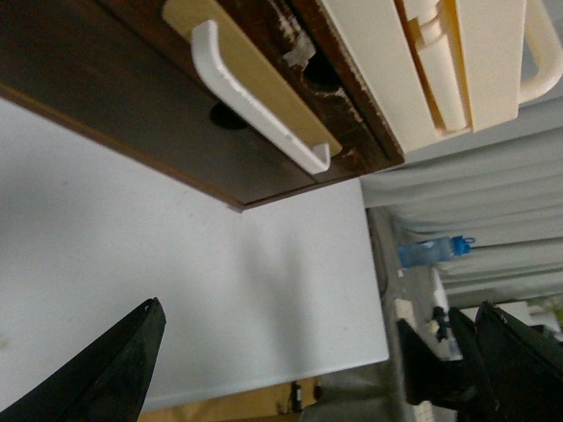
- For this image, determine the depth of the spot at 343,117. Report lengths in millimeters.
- approx. 308 millimeters
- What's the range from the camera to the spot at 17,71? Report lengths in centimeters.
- approx. 23.3 centimeters
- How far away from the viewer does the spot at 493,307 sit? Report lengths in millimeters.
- approx. 94 millimeters
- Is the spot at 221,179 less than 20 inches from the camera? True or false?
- true
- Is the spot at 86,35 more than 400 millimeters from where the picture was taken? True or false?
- false
